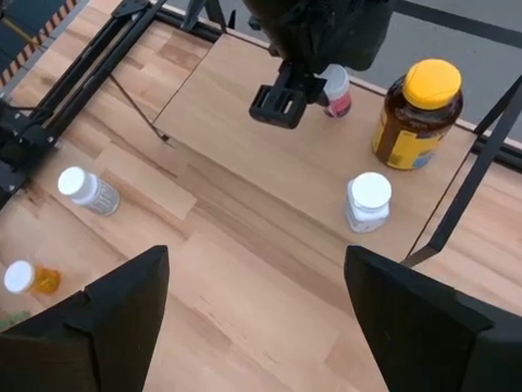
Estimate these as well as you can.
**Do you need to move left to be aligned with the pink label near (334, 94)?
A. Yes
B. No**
B.

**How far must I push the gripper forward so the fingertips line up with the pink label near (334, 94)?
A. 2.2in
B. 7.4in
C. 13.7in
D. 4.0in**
C.

